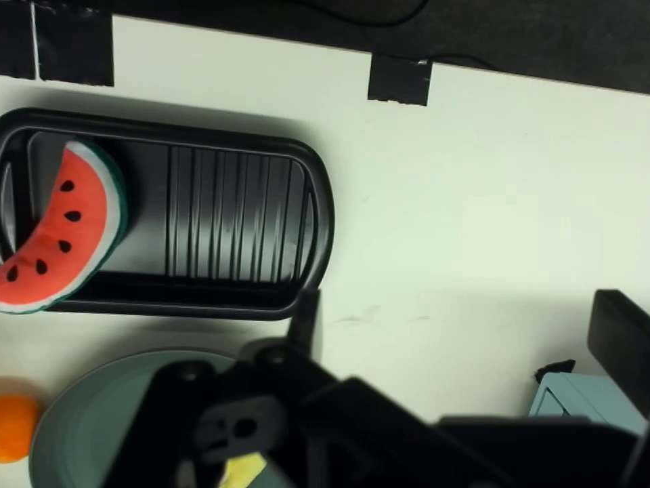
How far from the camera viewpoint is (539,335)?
48.9 centimetres

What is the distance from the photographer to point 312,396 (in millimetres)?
94

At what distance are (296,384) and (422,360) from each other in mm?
402

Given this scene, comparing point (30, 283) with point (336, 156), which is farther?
point (336, 156)

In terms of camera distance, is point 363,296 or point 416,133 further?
point 363,296

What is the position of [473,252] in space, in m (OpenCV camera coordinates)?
(0.137, 0.008, 0.449)

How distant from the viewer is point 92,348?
44.4 centimetres

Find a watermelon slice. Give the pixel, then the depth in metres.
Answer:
(70,234), 0.357 metres

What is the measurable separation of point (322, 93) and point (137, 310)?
22.6 cm

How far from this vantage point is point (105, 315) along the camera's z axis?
435 millimetres

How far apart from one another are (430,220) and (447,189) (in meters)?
0.031

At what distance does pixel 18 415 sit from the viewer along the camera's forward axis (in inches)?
16.65

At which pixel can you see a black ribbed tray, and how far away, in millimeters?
(232,210), 410 millimeters

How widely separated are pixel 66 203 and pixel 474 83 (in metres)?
0.318

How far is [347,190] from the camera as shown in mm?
417

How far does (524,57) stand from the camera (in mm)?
1063

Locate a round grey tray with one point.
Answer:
[116,400]

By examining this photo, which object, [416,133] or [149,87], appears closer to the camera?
[149,87]

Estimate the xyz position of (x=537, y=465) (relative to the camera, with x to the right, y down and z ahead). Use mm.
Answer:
(36, 38, 83)

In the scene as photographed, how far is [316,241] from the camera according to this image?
15.73 inches
